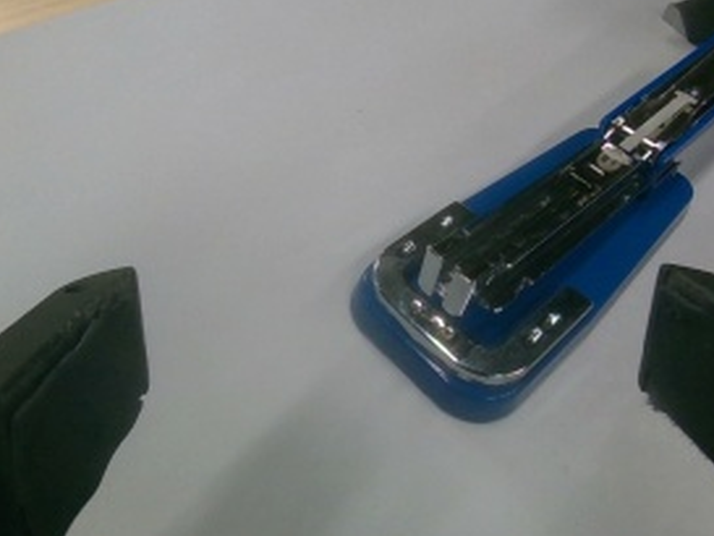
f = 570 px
<question>i need the depth for the stapler seen at (513, 283)
Measure in cm.</question>
<answer>Somewhere near 15.3 centimeters.</answer>
<question>Find the real distance, not the image one, between the stapler seen at (513, 283) and the surface at (422, 317). Measure in cm.</question>
<answer>About 2.6 centimeters, straight-line.</answer>
<question>Can you tell how far the surface at (24, 403) is from the camera? Measure in cm.</question>
<answer>About 6.2 centimeters from the camera.</answer>
<question>Depth ordering question: the surface at (516, 307) in front of the surface at (683, 231) relative to the camera? (Y/N)</question>
<answer>Y.</answer>
<question>Depth of the surface at (32, 90) from the viewer? Measure in cm.</question>
<answer>The camera is 22.1 centimeters from the surface at (32, 90).</answer>
